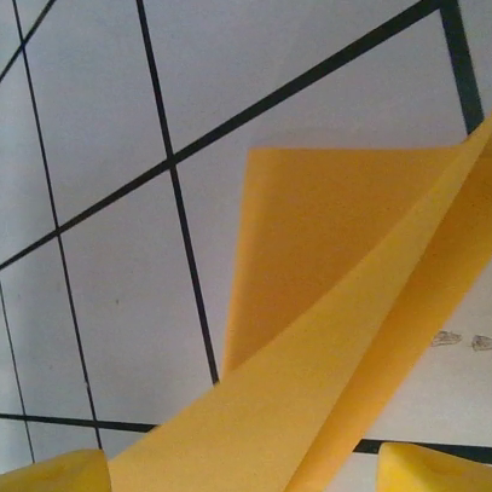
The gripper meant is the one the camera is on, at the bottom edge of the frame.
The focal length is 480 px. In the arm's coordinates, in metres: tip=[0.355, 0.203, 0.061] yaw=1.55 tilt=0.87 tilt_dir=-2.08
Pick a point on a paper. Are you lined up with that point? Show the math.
Paper: at (363, 247)
Spot straight below the gripper: (367, 412)
Error right in the image ≈ 0.000 m
Error up in the image ≈ 0.043 m
Image right, in the arm's axes = (cos(yaw), sin(yaw)) = (cos(1.55), sin(1.55)) = (0.021, 1.000)
Image up, in the arm's axes = (-sin(yaw), cos(yaw)) = (-1.000, 0.021)
Move = error right × image right + error up × image up = 0.000 × (0.021, 1.000) + 0.043 × (-1.000, 0.021) = (-0.043, 0.001) m
Target = tip + move = (0.355, 0.203) + (-0.043, 0.001) = (0.312, 0.204) m
Distance to move = √((-0.043)² + 0.001²) = 0.043 m
Lined up (within 0.02 m)? 0.043 ≥ 0.02, so no
